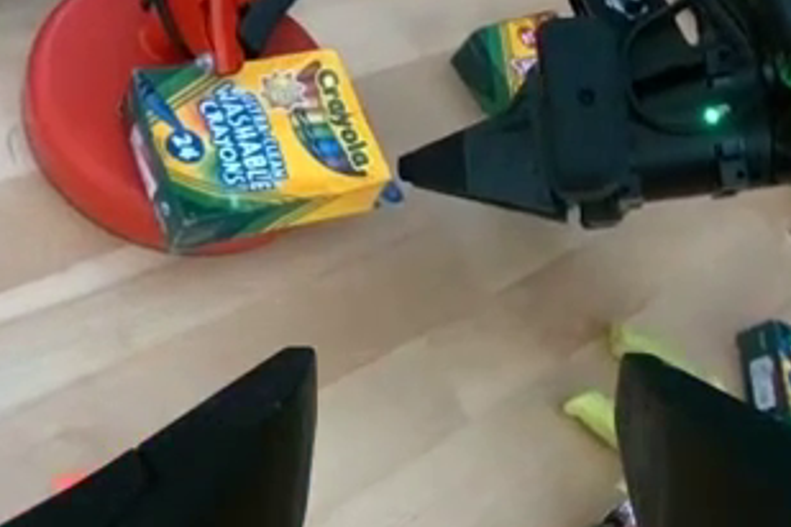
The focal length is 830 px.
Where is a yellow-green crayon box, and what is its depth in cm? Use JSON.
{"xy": [257, 147], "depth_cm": 35.5}
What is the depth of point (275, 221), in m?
0.353
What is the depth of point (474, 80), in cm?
48.8
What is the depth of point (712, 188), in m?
0.347
